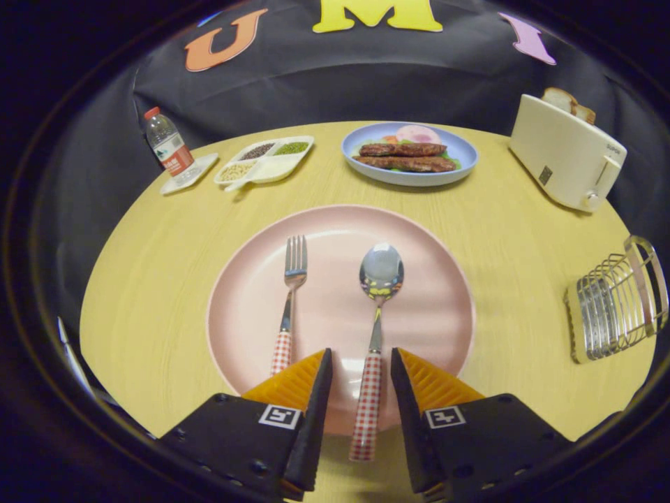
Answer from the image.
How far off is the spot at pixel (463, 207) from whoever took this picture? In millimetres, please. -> 230 millimetres
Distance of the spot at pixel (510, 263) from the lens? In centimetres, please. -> 17 centimetres
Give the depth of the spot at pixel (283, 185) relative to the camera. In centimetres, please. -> 31 centimetres
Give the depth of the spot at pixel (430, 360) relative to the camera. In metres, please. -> 0.13 metres
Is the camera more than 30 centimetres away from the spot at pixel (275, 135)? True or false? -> true
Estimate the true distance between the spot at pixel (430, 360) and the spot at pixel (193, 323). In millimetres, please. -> 213 millimetres
